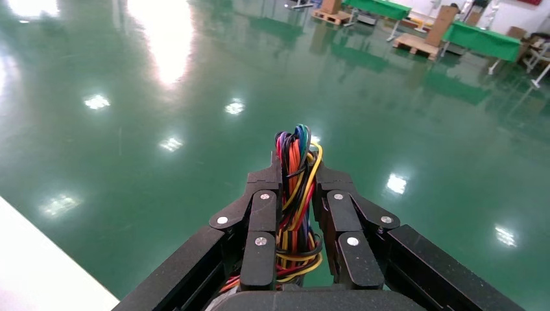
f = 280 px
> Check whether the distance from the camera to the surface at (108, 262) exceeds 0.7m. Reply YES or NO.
YES
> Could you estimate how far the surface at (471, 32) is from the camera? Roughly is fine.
3.2m
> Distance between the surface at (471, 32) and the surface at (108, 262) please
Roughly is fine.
4.0m
